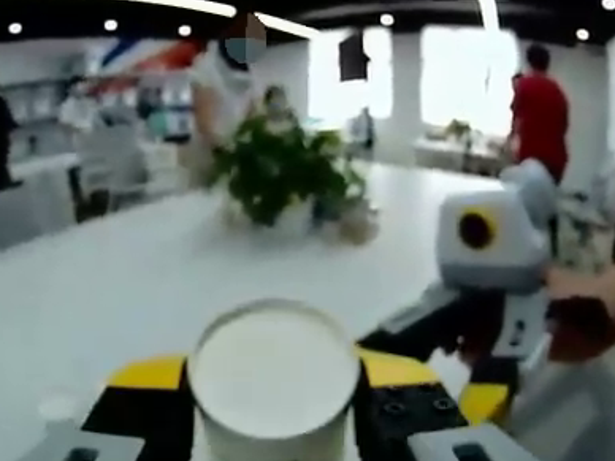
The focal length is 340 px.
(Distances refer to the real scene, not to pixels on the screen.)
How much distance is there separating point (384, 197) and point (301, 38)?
5375 millimetres

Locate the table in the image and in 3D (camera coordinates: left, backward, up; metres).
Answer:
(8,331), at (0.554, -0.429, -0.206)

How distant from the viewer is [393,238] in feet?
3.081

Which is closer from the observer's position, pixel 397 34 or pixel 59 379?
pixel 59 379

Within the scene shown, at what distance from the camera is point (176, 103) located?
16.949 feet

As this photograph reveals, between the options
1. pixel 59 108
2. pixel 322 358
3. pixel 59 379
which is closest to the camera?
pixel 322 358

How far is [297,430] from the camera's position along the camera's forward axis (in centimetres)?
8.5

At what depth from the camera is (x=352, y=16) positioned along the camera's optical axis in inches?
195.66

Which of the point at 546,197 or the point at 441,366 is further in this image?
the point at 441,366

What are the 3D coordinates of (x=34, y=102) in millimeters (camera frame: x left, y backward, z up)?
(3761, -3294, 1780)

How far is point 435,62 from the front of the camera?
4.621 m

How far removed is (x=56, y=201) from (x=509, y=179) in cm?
121.2

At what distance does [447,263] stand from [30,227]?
3.840ft

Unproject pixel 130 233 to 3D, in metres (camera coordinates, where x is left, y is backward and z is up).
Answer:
(0.533, -0.925, -0.014)

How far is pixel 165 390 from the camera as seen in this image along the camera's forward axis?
0.088 meters

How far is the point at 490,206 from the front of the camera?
0.617 ft

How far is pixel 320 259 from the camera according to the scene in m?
0.813

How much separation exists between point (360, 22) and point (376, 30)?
1.067 feet
